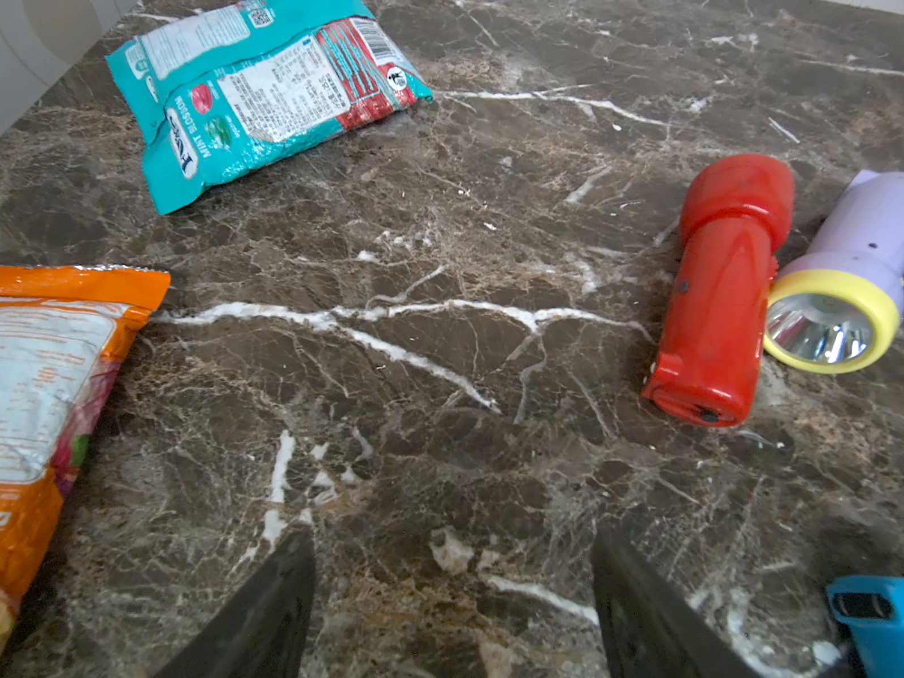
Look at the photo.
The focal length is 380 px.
**Seen from my wrist camera, is the lilac flashlight @ (839, 290) above or below my line, and how far? Answer in a sentence.**
Shift 3.5 centimeters up to line up.

**In the tool frame, what is the left/right and up/down move toward the outer red flashlight @ (737, 208)? Answer in a sentence.**
Jog 13.0 centimeters to the right and 5.9 centimeters up.

**I need the approach-axis distance from the fingertips to the outer red flashlight @ (737, 208). Tell me briefly.**
About 11.8 centimeters, forward only.

**what's the forward distance to the lilac flashlight @ (839, 290) from the fingertips along the gripper's pointing direction
Tell me briefly.**
The lilac flashlight @ (839, 290): 8.1 centimeters.

